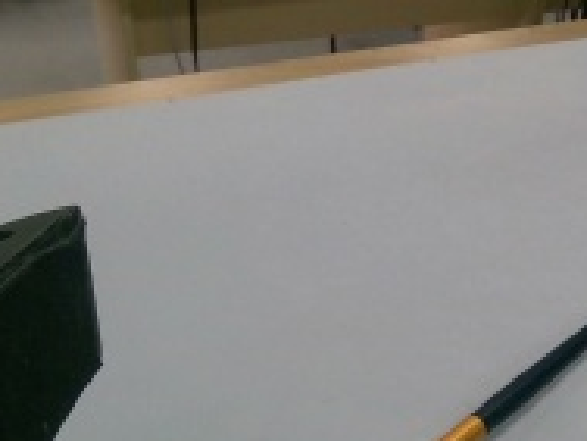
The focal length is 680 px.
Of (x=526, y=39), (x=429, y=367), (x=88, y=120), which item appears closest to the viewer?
(x=429, y=367)

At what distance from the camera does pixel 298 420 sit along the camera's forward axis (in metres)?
0.21

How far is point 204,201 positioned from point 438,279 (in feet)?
0.40

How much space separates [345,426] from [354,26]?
1.67m

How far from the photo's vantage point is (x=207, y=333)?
9.83 inches

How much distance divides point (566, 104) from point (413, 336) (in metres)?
0.26

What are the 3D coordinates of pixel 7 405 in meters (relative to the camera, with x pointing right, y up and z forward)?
(-0.030, -0.020, 0.075)

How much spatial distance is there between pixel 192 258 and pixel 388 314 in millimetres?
88

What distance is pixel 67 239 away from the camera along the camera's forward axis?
0.290 ft

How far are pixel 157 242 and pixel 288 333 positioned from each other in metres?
0.08

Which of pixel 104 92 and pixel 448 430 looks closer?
pixel 448 430

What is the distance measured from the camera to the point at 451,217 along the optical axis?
316mm

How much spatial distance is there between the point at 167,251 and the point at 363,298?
88 millimetres

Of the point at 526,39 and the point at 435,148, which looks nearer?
the point at 435,148

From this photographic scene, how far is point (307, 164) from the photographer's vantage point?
0.36 metres

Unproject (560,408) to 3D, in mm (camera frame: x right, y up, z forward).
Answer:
(87, -61, 214)

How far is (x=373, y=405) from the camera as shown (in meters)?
0.22

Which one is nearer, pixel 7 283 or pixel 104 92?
pixel 7 283

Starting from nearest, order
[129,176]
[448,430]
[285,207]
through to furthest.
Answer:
[448,430] < [285,207] < [129,176]

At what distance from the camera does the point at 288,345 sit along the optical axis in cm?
24.3

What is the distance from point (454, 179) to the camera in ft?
1.14

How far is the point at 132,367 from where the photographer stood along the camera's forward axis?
236 millimetres

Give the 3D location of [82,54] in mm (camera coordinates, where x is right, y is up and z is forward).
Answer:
(-793, 630, 2668)
